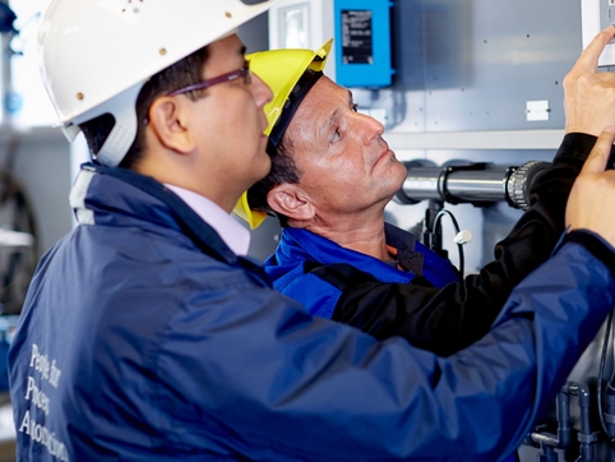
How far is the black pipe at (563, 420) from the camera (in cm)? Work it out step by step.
Endpoints: (563, 385), (564, 448)
Real size: about 12.3 cm
Apparent size = sqrt((564 - 563)^2 + (448 - 385)^2) = 63 px
Focal length: about 930 px
Distance from the camera = focal length * real size / apparent size = 930 * 12.3 / 63 = 181.6 cm
